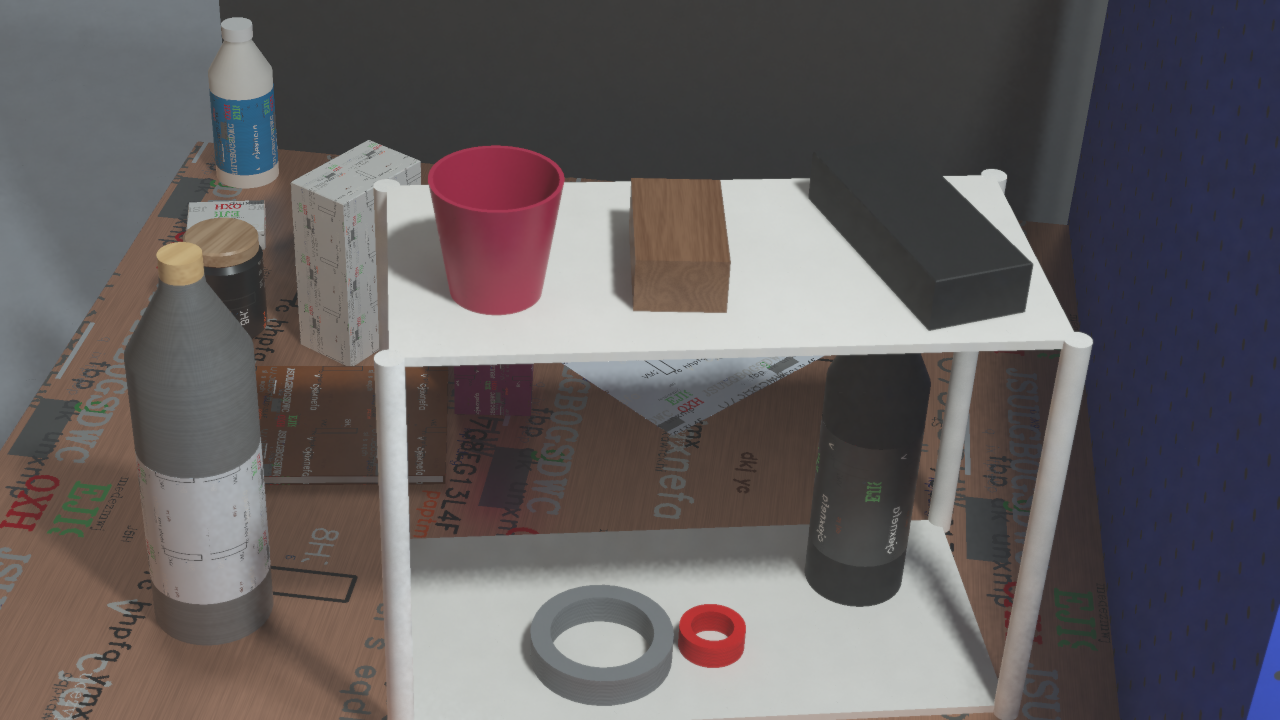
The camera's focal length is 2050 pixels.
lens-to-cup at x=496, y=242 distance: 1.26 m
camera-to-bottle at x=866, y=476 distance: 1.50 m
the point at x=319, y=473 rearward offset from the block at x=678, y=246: 0.37 m
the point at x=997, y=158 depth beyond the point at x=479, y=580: 0.63 m
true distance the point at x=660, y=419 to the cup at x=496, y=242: 0.53 m
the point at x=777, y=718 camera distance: 1.47 m
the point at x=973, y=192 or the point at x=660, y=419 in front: the point at x=973, y=192
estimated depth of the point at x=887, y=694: 1.49 m
